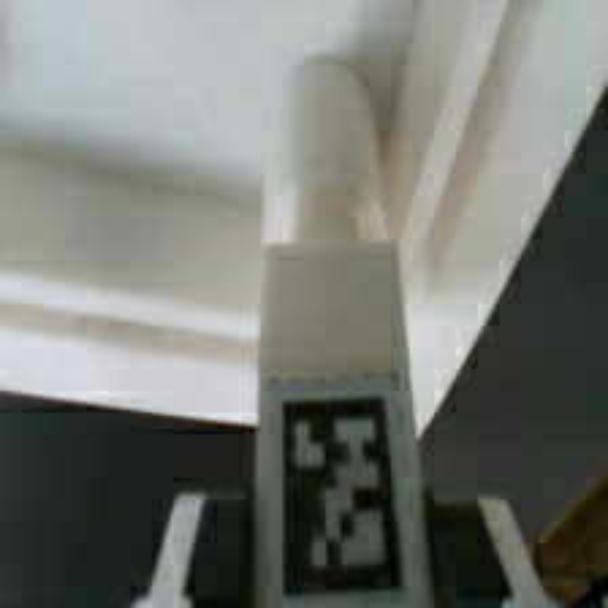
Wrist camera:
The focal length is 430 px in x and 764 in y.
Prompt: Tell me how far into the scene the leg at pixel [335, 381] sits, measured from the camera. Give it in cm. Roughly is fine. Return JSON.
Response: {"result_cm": 8}

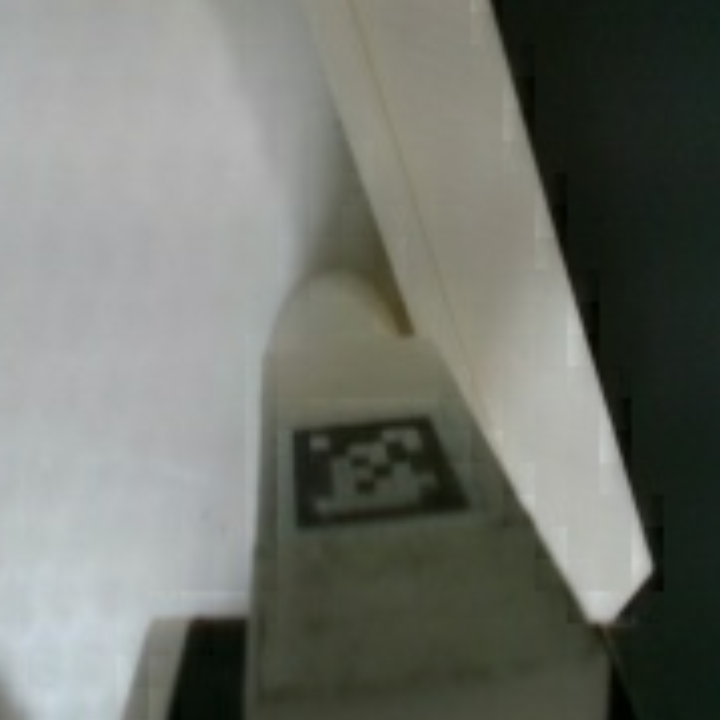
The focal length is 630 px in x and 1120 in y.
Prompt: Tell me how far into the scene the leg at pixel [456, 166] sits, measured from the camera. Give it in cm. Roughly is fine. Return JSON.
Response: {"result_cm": 11}

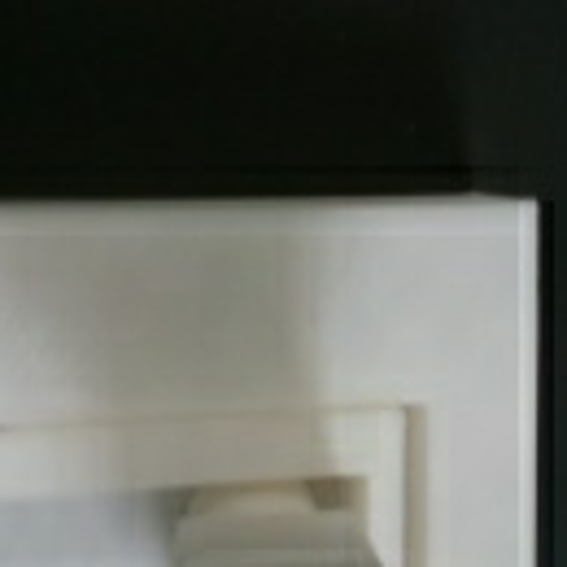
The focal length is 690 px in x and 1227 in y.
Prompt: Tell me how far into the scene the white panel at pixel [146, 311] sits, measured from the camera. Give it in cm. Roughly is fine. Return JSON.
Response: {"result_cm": 12}

